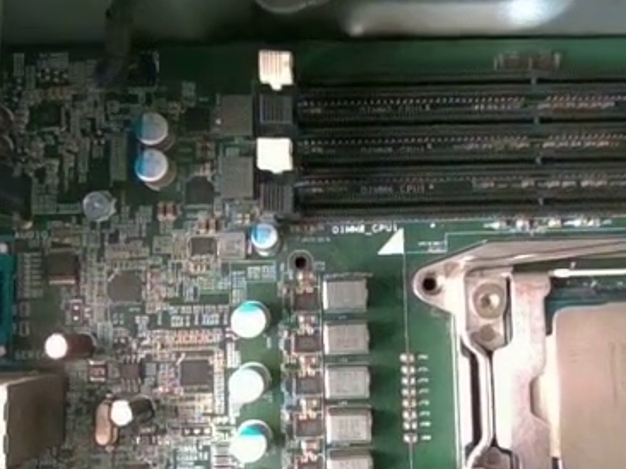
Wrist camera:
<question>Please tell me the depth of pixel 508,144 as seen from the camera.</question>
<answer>Pixel 508,144 sits about 168 mm away.</answer>
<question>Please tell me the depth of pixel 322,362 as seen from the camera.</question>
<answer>Pixel 322,362 sits about 165 mm away.</answer>
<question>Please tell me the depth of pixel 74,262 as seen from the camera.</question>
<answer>Pixel 74,262 sits about 172 mm away.</answer>
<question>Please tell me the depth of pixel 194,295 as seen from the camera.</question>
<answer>Pixel 194,295 sits about 170 mm away.</answer>
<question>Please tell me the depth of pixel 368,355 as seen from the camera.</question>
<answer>Pixel 368,355 sits about 165 mm away.</answer>
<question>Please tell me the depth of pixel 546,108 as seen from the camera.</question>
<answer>Pixel 546,108 sits about 168 mm away.</answer>
